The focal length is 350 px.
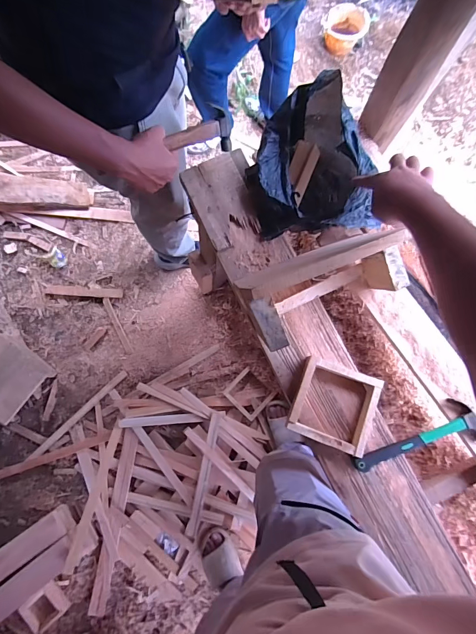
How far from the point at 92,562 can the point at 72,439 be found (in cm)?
41.6

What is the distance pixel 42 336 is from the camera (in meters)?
1.32

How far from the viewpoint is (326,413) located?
27.83 inches

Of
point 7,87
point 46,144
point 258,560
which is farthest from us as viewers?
point 258,560

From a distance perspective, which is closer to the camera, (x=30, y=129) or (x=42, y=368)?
(x=30, y=129)

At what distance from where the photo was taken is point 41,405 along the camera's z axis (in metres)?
1.27

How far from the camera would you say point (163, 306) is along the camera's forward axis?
54.47 inches

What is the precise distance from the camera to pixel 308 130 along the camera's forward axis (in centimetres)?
74.4

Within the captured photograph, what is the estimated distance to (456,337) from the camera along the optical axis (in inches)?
15.20

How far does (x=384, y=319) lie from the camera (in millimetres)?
737

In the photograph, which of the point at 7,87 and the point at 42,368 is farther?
the point at 42,368

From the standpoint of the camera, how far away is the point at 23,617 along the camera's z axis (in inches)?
44.67

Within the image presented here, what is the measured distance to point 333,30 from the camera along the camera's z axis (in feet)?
6.08

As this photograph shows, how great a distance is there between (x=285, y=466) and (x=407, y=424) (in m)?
0.51

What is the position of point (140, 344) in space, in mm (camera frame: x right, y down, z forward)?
(-378, 106, 1342)

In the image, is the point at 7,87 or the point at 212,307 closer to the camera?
the point at 7,87

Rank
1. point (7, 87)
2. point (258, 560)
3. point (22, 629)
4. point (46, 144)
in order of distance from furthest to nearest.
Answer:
point (22, 629), point (258, 560), point (46, 144), point (7, 87)

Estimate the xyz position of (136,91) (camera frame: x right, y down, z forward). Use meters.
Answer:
(-0.171, -0.382, 0.587)

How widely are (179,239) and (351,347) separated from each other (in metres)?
0.65

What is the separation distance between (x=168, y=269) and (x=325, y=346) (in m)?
0.87

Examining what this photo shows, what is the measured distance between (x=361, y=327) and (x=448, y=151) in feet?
5.04

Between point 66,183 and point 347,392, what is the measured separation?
1.30 meters

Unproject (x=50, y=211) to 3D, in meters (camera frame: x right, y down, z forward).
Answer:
(-0.742, -0.415, 1.374)
